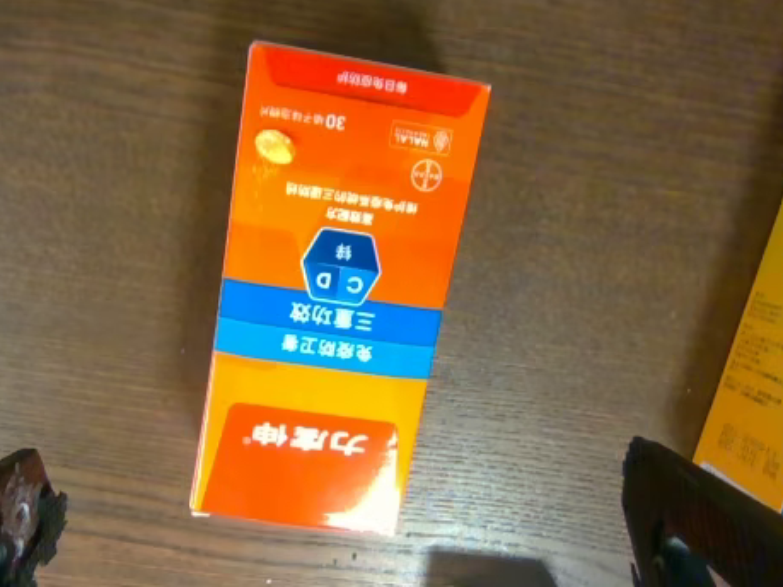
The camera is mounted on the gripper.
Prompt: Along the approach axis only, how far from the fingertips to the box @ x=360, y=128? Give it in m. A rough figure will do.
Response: 0.09 m

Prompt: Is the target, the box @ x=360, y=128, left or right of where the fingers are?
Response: right

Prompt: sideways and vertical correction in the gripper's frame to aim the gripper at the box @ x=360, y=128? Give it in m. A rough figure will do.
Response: right by 0.01 m, up by 0.04 m

